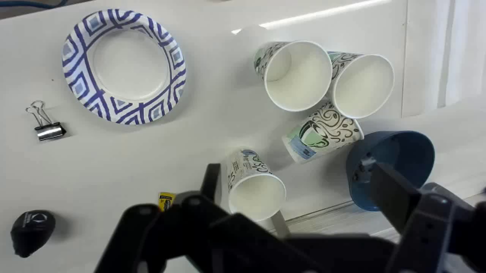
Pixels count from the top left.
> Is a finger opening of 4.2 cm wide enough for the paper cup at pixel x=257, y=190? Write 1 for yes and 0 for no.
0
> Seen from the camera, does the blue bowl at pixel x=400, y=148 have to move closer or farther to get over to the patterned paper plate at pixel x=123, y=65?
closer
> The paper cup stays put; if you carried the blue bowl at pixel x=400, y=148 there, would you move it right or left across the image?
left
